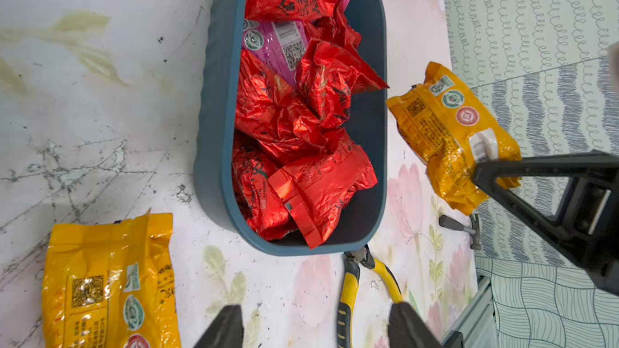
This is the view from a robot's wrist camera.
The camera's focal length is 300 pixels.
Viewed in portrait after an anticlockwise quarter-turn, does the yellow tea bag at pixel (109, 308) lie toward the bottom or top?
bottom
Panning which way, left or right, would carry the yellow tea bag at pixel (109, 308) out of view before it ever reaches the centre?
right
